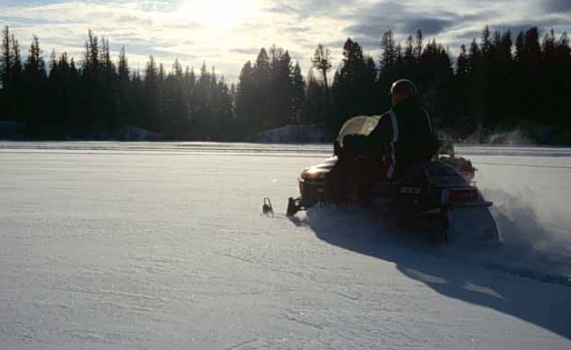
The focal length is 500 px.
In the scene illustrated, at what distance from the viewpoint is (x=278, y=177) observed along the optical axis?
13.0 metres

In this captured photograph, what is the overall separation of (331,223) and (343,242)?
84 centimetres

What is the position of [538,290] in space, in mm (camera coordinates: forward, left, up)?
(3674, -1846, -842)

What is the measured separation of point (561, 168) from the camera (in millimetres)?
15649

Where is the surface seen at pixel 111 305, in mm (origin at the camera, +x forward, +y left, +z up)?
(3283, 1133, -846)

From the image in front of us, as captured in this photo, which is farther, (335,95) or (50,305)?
(335,95)

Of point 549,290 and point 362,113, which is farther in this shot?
point 362,113

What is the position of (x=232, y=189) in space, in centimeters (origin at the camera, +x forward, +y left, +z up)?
(1035, 109, -30)

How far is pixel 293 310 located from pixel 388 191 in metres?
2.61

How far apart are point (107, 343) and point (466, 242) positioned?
11.5 feet

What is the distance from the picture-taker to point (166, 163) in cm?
1879

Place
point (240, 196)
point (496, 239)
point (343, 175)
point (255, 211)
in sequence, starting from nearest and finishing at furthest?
point (496, 239) → point (343, 175) → point (255, 211) → point (240, 196)

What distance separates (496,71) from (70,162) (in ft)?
216

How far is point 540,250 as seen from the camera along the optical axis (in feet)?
16.0

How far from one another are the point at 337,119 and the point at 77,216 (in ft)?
221

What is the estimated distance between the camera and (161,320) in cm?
302

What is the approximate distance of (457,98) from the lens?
6892 centimetres

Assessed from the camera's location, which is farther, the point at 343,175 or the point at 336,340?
the point at 343,175

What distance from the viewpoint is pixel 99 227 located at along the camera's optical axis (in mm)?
6131

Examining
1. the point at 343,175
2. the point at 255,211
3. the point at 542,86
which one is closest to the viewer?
the point at 343,175

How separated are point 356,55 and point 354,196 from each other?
7247 cm

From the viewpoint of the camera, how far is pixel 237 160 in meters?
20.6

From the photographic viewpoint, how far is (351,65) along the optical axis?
7559 centimetres
